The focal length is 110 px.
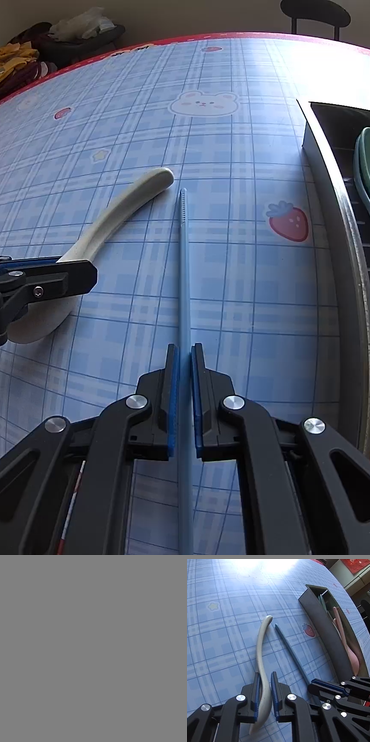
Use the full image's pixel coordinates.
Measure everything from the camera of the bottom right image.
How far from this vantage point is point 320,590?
9.25 inches

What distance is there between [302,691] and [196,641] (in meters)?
0.16

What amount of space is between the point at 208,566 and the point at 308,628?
24.3 centimetres

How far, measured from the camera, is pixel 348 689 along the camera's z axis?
5.33 inches

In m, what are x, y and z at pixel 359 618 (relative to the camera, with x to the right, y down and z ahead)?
(0.424, -0.157, 0.452)

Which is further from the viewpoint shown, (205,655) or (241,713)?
(205,655)

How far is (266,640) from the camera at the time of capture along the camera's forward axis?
0.519 ft

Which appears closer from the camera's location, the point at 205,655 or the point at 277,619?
the point at 205,655

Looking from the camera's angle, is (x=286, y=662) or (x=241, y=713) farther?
(x=286, y=662)

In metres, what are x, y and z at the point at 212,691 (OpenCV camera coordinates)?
(-0.072, 0.047, 0.105)

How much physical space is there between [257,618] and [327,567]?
213.4cm

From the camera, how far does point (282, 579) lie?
0.758ft

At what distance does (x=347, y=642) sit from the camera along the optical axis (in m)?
0.26

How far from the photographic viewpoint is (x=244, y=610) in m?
0.16

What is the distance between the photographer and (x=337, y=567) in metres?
1.27

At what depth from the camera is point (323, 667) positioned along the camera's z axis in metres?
0.20

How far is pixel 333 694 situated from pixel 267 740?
10.6cm
